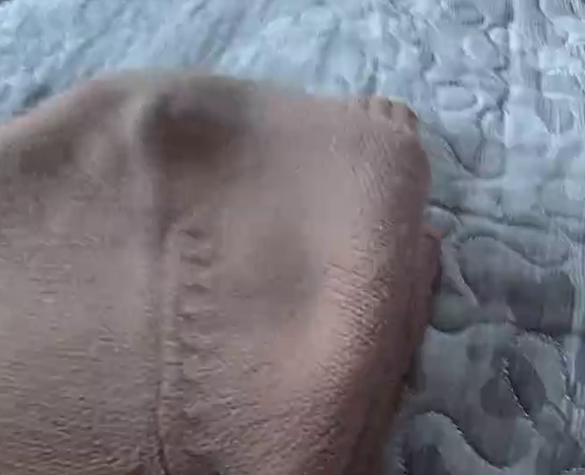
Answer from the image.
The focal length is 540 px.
* **depth of the spot at <453, 186> (metres):** 0.194
* **lens-to-spot at <88, 148> distance (metres):** 0.157
* **the spot at <36, 340> depth value (metres):** 0.135
